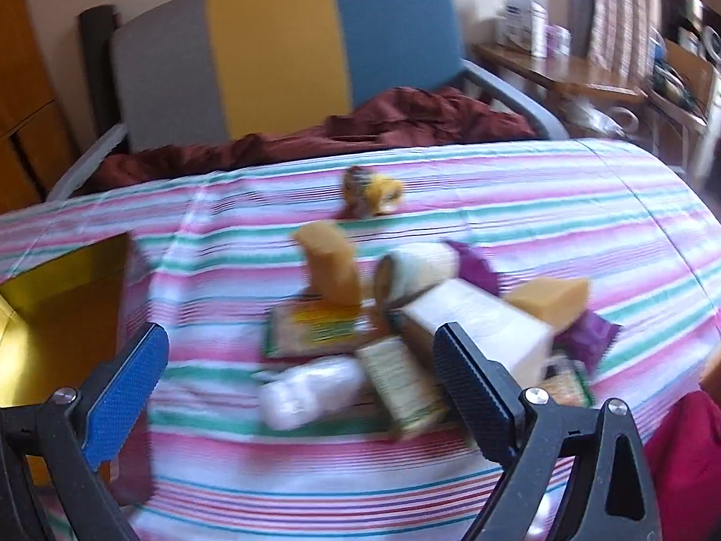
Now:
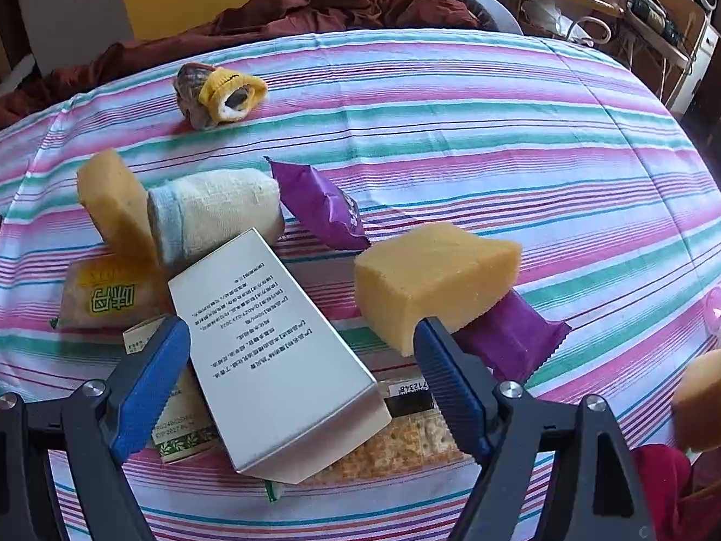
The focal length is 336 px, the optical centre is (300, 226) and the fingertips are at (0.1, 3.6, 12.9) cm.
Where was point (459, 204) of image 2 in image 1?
[546, 269]
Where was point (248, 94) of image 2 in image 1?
[397, 194]
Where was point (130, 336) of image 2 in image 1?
[367, 350]
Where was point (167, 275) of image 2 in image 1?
[383, 310]
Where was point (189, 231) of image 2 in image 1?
[416, 277]
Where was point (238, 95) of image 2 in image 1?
[391, 194]
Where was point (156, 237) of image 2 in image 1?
[385, 283]
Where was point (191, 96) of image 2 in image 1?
[359, 191]
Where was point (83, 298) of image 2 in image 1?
[301, 331]
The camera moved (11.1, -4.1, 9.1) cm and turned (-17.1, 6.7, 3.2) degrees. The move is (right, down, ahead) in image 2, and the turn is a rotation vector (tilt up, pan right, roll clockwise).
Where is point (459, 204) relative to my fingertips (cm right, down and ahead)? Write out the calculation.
Match in image 1: (546, 269)
Lens distortion: too large to triangulate
Depth ≈ 21.4 cm
Right of the camera ≈ 11.0 cm
Down from the camera ≈ -1.5 cm
Offset = (right, down, depth) - fingertips = (11.0, -1.5, 21.4) - (0.1, 3.6, 12.9) = (10.9, -5.1, 8.5) cm
Between the fingers? no
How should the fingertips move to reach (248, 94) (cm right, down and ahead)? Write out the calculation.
Match in image 1: (397, 194)
Lens distortion: too large to triangulate
Depth ≈ 27.8 cm
Right of the camera ≈ -4.6 cm
Down from the camera ≈ -11.7 cm
Offset = (right, down, depth) - fingertips = (-4.6, -11.7, 27.8) - (0.1, 3.6, 12.9) = (-4.7, -15.3, 14.9) cm
Between the fingers? no
